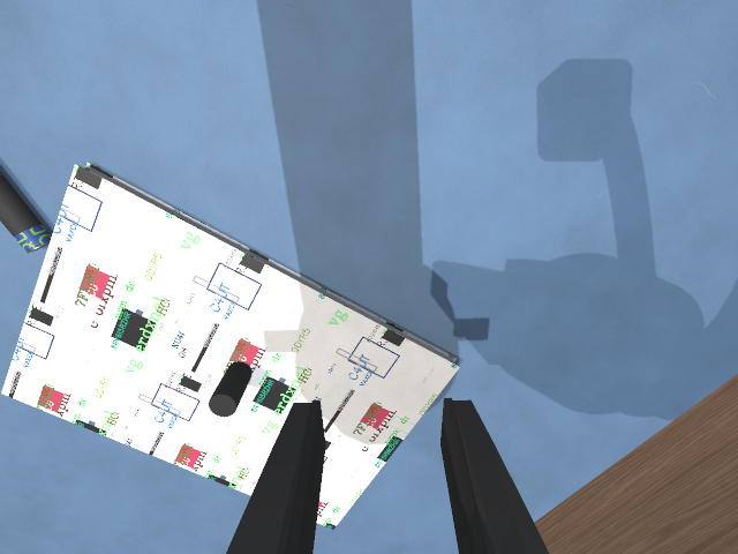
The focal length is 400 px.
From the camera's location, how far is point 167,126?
0.21 meters

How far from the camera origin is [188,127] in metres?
0.21

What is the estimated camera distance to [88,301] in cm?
23.1

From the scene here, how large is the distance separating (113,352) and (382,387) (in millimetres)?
163

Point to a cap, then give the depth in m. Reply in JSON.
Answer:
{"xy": [231, 389], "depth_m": 0.221}

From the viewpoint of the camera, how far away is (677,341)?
25.3cm

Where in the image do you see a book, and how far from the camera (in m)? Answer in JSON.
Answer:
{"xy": [197, 312], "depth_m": 0.233}

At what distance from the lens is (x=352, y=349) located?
24.2cm

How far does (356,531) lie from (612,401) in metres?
0.21

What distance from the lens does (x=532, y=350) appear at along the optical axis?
0.26 metres

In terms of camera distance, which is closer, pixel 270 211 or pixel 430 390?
pixel 270 211

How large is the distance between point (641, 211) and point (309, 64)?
0.638ft

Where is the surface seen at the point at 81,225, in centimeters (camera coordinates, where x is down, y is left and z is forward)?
(-2.7, 15.3, 21.5)

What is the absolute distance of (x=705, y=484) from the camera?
1129mm

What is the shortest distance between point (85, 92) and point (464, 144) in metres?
0.19

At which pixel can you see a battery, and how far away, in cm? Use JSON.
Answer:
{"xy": [21, 219], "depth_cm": 21.2}

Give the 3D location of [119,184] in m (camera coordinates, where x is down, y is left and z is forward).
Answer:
(-0.049, 0.132, 0.214)

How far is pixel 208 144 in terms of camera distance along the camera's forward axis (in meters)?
0.21

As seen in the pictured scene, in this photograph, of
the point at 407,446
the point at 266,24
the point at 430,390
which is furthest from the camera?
the point at 407,446

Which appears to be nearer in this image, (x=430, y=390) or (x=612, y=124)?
(x=612, y=124)
